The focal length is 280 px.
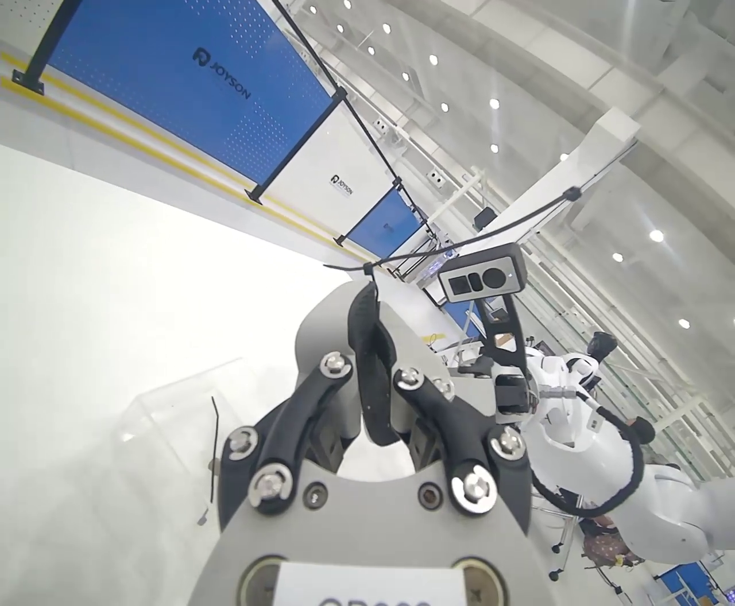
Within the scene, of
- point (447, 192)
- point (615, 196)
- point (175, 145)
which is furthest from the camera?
point (447, 192)

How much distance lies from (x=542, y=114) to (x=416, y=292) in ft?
11.131

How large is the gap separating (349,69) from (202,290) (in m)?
6.525

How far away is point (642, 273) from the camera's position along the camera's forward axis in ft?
13.362

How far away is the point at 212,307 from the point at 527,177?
578.6 centimetres

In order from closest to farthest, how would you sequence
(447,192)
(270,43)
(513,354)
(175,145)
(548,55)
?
(513,354) → (270,43) → (175,145) → (548,55) → (447,192)

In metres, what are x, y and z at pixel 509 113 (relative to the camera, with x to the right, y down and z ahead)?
(2.241, -3.131, 4.386)

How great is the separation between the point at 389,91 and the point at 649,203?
15.495 feet

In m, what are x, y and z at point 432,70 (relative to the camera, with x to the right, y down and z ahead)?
(1.011, -4.025, 4.577)

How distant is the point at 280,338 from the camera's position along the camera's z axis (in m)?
0.376

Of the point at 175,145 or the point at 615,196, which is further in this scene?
the point at 615,196

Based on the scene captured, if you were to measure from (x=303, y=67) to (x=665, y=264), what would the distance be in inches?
203.02

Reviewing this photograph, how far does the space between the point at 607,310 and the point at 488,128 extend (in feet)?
12.897

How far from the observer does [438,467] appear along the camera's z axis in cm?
6.3

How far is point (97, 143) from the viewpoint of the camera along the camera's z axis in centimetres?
128.8

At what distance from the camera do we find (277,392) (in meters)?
0.306

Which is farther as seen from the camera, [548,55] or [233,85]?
[548,55]

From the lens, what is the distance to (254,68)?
1.658 metres

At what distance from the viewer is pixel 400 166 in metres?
5.331

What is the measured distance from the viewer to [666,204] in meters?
3.231

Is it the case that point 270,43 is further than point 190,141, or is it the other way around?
point 190,141

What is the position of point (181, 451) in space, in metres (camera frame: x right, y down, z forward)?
(-0.141, 0.109, 0.192)

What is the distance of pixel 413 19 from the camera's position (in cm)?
426.2
